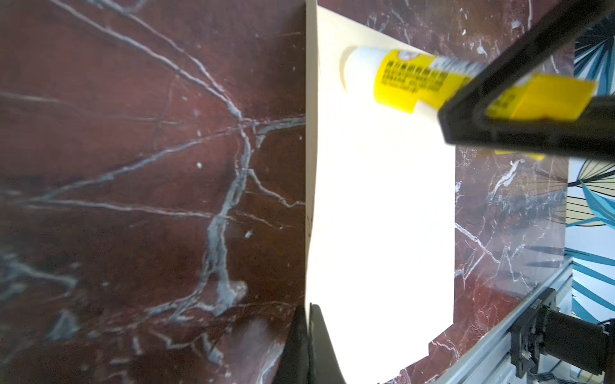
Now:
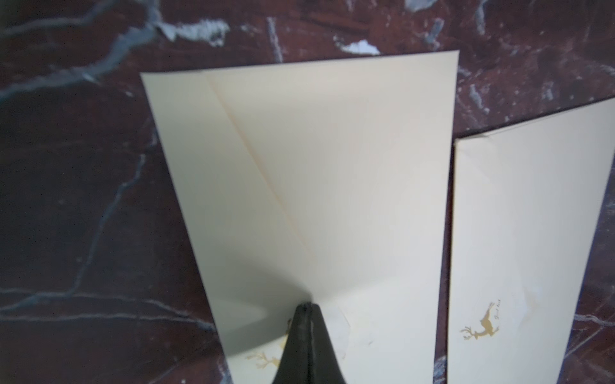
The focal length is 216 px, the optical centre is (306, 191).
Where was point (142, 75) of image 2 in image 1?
out of view
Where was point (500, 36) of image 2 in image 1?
[415, 11]
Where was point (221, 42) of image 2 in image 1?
out of view
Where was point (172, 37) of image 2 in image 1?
out of view
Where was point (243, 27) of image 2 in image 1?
out of view
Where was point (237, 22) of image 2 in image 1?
out of view
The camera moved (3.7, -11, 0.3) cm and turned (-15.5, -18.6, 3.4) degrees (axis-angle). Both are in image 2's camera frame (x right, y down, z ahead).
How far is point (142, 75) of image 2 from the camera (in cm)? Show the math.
In image 1: out of view, so can't triangulate
Depth: about 6.3 cm
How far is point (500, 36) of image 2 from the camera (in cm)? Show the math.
In image 1: (415, 11)
Lens distortion: small, but non-square pixels can throw off triangulation
Depth: about 8.8 cm
